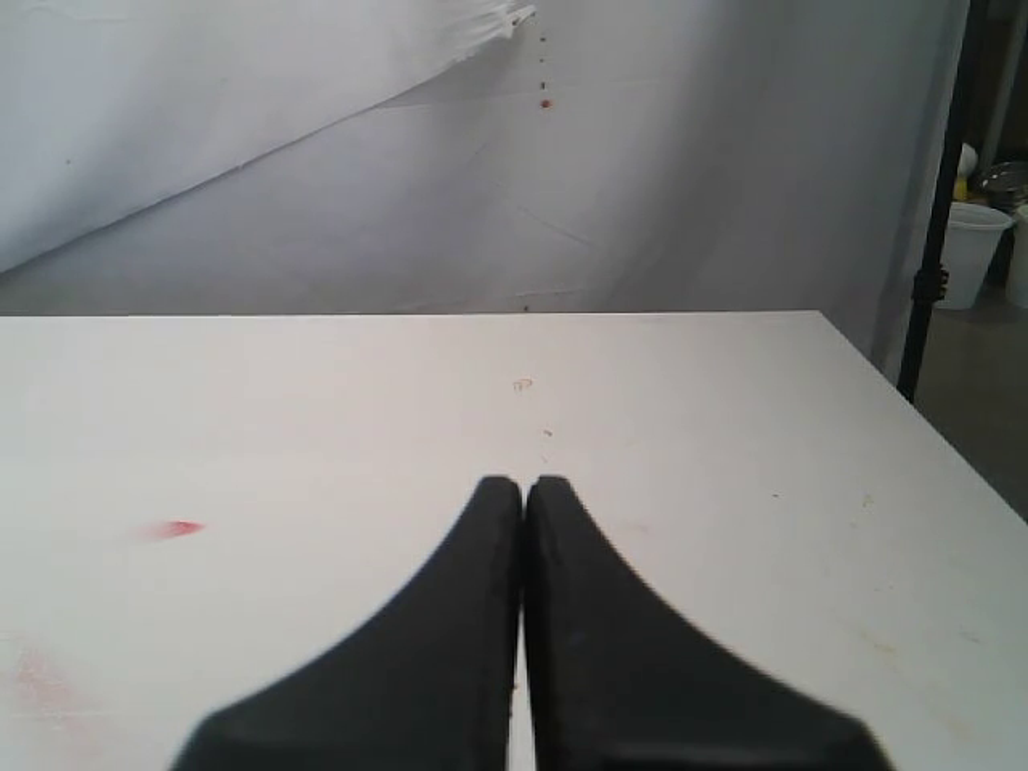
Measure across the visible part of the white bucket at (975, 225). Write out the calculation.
Physical span ~ 36.1 cm
Edge pixels: (963, 309), (982, 207)
Apparent span = sqrt((982 - 963)**2 + (309 - 207)**2) = 104 px
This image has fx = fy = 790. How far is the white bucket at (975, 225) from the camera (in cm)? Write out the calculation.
Distance from the camera = focal length * physical span / apparent span = 790 * 36.1 / 104 = 274.2 cm
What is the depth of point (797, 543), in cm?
43.7
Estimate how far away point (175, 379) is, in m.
0.586
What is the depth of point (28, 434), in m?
0.518
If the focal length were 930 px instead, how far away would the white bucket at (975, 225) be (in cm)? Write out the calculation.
Distance from the camera = focal length * physical span / apparent span = 930 * 36.1 / 104 = 322.8 cm
